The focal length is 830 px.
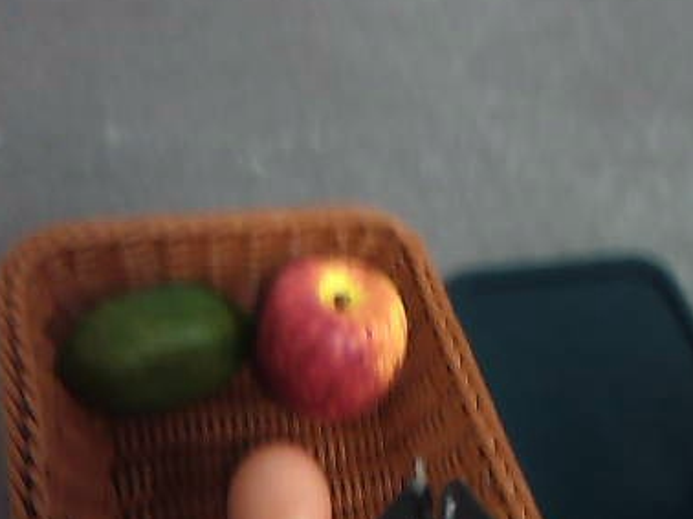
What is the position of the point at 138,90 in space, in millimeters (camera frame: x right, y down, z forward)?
(-130, -106, 554)

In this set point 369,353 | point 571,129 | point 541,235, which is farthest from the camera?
point 571,129

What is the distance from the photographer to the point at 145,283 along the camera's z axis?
419 mm

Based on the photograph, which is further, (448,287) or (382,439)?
(448,287)

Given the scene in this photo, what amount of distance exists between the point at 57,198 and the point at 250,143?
0.393ft

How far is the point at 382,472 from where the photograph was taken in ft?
1.328

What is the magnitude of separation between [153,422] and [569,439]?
0.711 feet

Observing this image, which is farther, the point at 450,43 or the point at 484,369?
the point at 450,43

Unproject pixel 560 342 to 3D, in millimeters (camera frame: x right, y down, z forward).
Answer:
(127, 49, 485)

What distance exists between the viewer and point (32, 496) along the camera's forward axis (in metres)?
0.316

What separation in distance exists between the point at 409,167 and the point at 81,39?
0.745ft

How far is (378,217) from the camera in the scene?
1.439ft

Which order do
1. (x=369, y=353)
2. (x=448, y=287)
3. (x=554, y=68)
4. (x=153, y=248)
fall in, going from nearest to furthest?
(x=369, y=353)
(x=153, y=248)
(x=448, y=287)
(x=554, y=68)

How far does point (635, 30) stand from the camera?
28.83 inches

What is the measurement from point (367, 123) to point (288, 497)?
305 millimetres

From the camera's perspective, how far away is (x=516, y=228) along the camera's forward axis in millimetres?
543

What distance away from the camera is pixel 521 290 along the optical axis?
1.658 ft

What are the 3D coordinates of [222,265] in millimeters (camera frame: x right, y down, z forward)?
(-61, 3, 426)

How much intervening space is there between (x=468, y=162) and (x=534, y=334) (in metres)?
0.146

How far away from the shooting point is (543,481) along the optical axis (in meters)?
0.423

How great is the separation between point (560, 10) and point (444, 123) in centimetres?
21.5

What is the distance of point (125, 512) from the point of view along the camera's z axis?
1.216 feet

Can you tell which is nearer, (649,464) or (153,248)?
(153,248)
